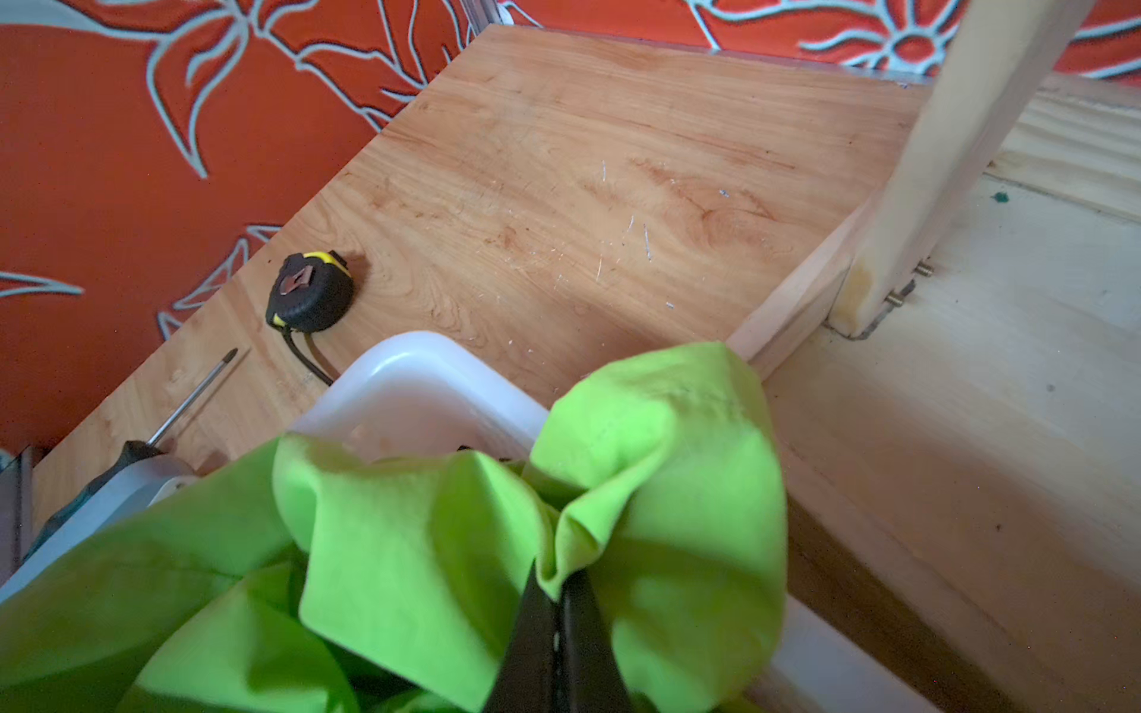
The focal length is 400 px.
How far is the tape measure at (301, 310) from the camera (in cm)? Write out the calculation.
Actual span ≈ 6.2 cm
Endpoints: (268, 301), (339, 320)
Apparent span = √((339 − 268)² + (320 − 301)²) = 73 px
Depth = focal length × actual span / apparent span = 400 × 6.2 / 73 = 34.0 cm
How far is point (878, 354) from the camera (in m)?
0.21
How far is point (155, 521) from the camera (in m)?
0.14
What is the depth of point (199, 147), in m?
0.43
